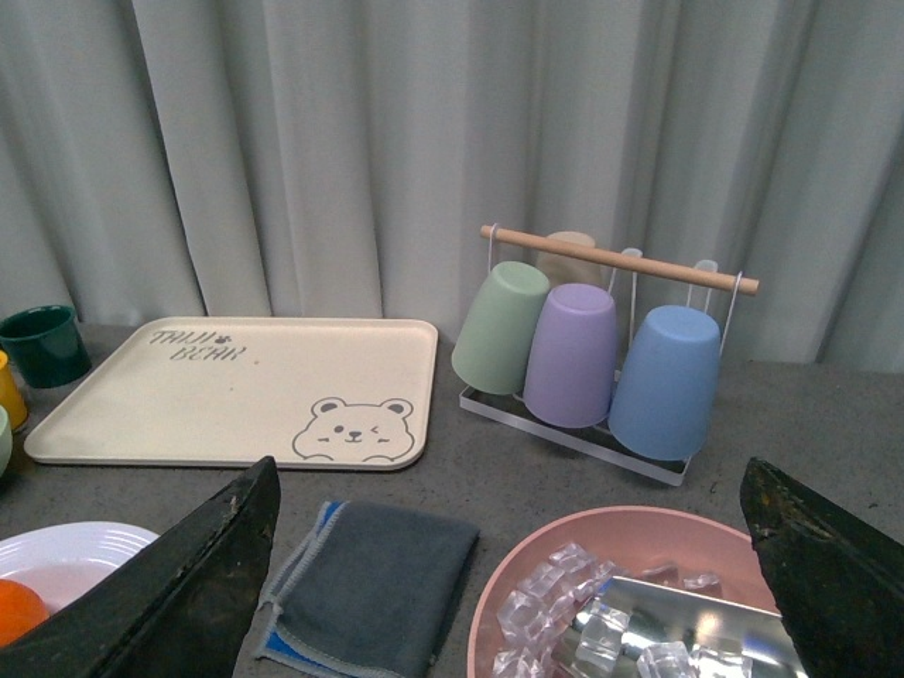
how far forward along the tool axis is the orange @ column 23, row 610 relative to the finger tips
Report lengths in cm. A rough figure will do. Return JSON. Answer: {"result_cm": 14}
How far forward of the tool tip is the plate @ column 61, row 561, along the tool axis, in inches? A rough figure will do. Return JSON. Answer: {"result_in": 7}
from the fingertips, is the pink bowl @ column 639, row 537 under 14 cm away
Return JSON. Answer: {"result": false}
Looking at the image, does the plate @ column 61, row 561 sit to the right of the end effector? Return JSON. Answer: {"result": false}
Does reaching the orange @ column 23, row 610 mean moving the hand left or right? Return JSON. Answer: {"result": "left"}
